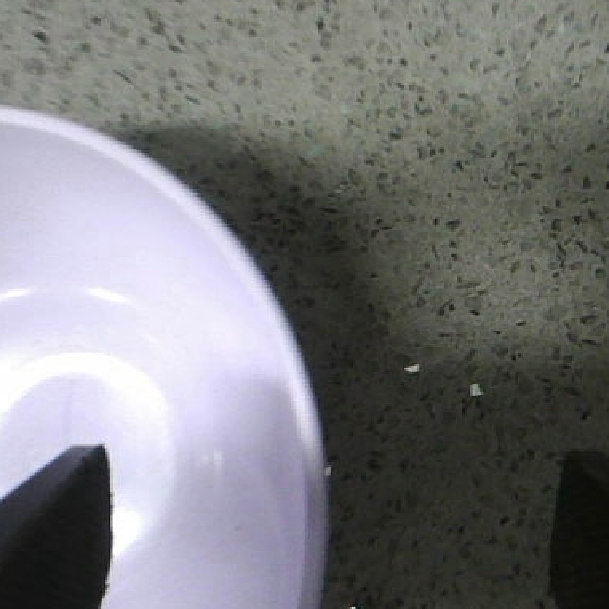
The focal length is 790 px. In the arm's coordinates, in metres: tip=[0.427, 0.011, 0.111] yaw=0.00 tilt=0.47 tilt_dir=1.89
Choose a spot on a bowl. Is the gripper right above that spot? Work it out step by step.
Bowl: at (40, 298)
Going straight down, the gripper lands at: (341, 507)
Offset right in the picture ≈ -0.073 m
Offset up in the picture ≈ 0.035 m
Picture right, in the arm's axes = (cos(yaw), sin(yaw)) = (cos(0.00), sin(0.00)) = (1.000, 0.000)
Picture up, in the arm's axes = (-sin(yaw), cos(yaw)) = (0.000, 1.000)
Move = offset right × picture right + offset up × picture up = -0.073 × (1.000, 0.000) + 0.035 × (0.000, 1.000) = (-0.073, 0.035) m
Goal = tip + move = (0.427, 0.011) + (-0.073, 0.035) = (0.354, 0.046) m
Length of the move = √((-0.073)² + 0.035²) = 0.081 m
Lined up (within 0.02 m)? 0.081 ≥ 0.02, so no
